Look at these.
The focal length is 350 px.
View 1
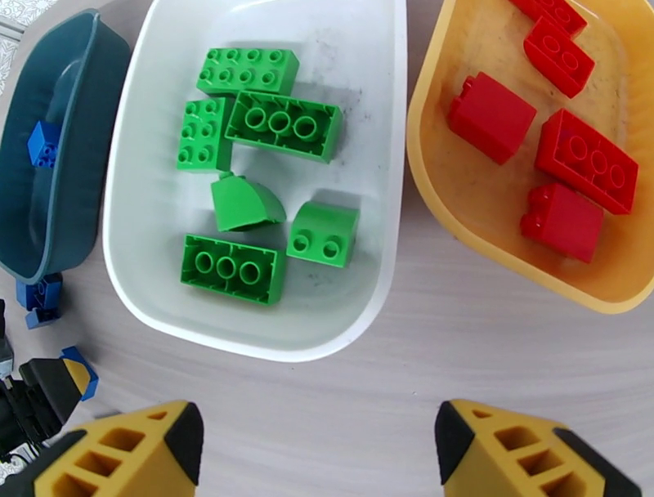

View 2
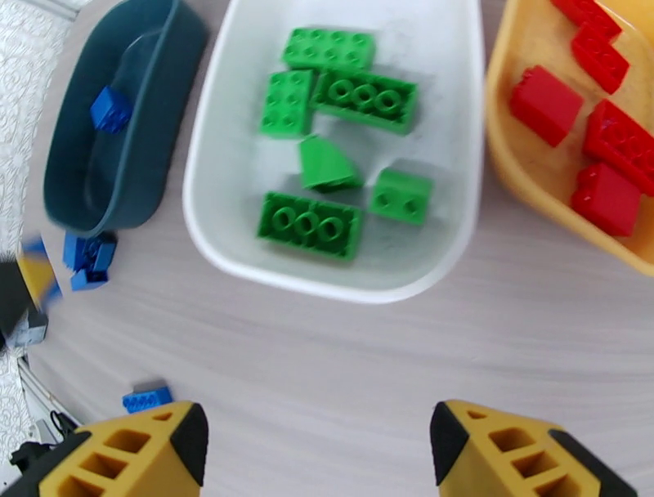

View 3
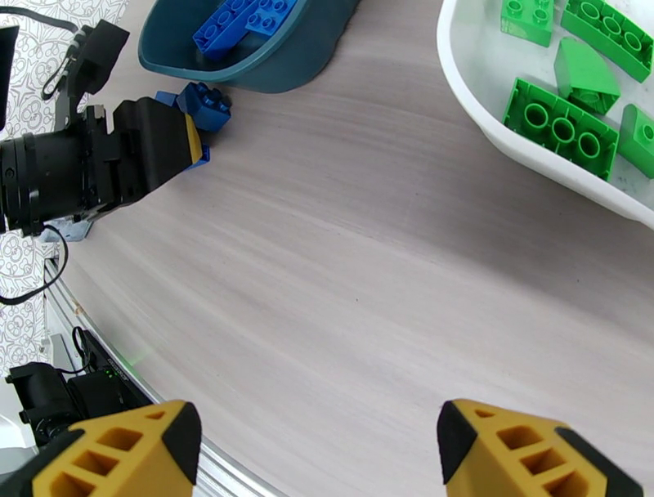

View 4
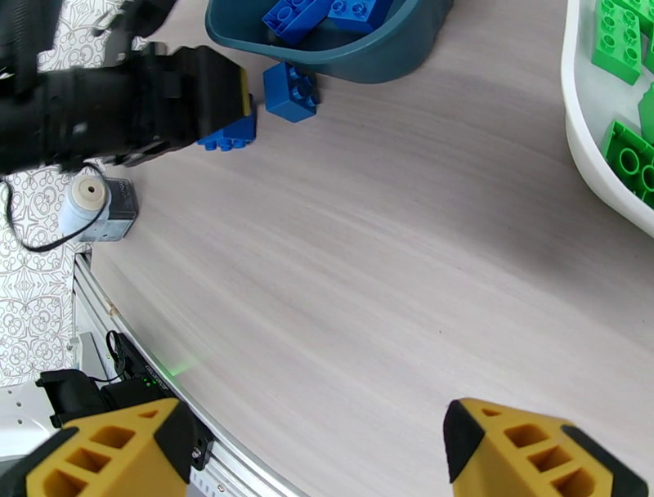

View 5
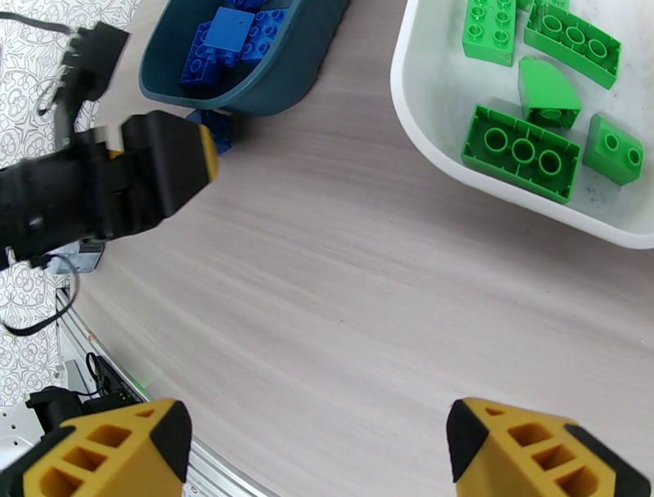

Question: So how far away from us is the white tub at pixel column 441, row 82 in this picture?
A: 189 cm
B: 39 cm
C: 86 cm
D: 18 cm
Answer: D: 18 cm

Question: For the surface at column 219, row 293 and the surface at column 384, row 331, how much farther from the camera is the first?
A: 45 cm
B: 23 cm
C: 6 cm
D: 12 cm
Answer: C: 6 cm

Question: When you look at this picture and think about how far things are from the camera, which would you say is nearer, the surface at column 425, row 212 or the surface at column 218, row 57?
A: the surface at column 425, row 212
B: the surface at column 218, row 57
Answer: A: the surface at column 425, row 212

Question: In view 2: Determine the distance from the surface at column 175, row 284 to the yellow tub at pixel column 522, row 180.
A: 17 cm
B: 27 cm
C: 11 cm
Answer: B: 27 cm

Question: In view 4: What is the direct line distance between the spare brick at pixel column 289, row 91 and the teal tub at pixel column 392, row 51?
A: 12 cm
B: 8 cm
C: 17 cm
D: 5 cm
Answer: B: 8 cm

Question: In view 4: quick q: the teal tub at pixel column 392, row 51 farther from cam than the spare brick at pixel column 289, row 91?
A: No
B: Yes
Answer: A: No

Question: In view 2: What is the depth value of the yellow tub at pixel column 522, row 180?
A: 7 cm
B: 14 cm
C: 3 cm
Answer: B: 14 cm

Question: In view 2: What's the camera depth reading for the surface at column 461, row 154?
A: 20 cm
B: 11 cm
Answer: A: 20 cm

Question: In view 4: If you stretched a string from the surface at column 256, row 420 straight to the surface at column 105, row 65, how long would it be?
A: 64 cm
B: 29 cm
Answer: B: 29 cm

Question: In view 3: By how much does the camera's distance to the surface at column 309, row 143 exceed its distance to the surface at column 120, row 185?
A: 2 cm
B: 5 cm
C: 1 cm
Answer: B: 5 cm

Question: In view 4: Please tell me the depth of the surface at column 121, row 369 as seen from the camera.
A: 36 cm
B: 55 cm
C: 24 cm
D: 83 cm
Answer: A: 36 cm

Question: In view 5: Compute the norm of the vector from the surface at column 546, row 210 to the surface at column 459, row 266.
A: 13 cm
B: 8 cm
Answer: B: 8 cm

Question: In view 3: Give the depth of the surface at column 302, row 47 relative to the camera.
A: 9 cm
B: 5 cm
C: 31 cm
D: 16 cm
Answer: D: 16 cm

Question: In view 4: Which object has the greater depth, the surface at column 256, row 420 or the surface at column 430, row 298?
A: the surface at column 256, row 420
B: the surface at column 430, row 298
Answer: A: the surface at column 256, row 420

